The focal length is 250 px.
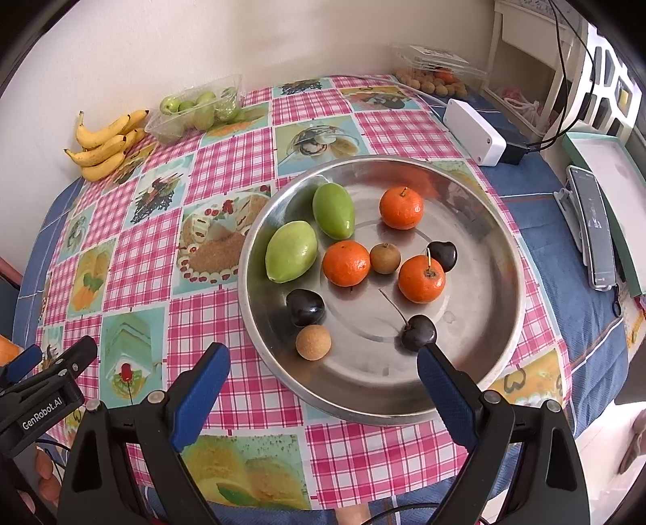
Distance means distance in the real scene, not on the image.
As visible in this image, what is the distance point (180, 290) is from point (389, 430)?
0.740 ft

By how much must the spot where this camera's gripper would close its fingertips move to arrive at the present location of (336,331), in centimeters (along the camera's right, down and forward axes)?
(1.0, 0.6, 6.0)

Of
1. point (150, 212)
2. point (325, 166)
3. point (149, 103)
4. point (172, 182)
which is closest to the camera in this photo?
point (325, 166)

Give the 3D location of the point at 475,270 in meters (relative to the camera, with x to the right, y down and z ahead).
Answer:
(0.139, -0.006, 0.193)

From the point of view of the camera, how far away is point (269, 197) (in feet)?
0.834

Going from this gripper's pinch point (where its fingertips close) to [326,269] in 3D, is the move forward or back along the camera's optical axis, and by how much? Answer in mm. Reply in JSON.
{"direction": "forward", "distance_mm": 55}

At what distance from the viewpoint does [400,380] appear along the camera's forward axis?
0.167 m

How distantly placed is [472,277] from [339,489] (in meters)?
0.206

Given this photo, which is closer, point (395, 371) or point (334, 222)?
point (395, 371)

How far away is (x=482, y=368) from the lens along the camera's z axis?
14.0cm

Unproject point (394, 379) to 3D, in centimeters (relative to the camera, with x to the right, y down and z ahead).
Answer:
(5.4, 7.6, 16.9)

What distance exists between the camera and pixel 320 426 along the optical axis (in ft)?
0.516

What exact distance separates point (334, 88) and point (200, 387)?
0.497 m

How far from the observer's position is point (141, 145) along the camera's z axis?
0.383 m

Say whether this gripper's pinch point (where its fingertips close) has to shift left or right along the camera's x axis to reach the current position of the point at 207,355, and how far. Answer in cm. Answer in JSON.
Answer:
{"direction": "left", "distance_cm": 4.9}

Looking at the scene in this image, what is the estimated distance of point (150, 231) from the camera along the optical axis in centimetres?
25.8

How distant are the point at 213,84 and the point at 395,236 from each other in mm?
476

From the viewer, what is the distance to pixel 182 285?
0.221 meters

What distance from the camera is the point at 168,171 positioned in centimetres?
30.7

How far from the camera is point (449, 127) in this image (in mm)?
287

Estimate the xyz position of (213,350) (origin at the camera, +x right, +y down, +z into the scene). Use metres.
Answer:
(-0.047, 0.032, 0.097)

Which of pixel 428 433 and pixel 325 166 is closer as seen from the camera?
pixel 428 433

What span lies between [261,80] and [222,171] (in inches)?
11.25

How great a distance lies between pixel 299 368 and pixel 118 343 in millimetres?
213

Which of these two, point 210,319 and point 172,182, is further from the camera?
point 172,182

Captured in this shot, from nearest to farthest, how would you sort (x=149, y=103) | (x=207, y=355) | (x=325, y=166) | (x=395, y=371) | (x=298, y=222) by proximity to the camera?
(x=207, y=355) < (x=395, y=371) < (x=298, y=222) < (x=325, y=166) < (x=149, y=103)

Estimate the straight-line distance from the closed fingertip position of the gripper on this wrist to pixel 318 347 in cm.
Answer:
4.0
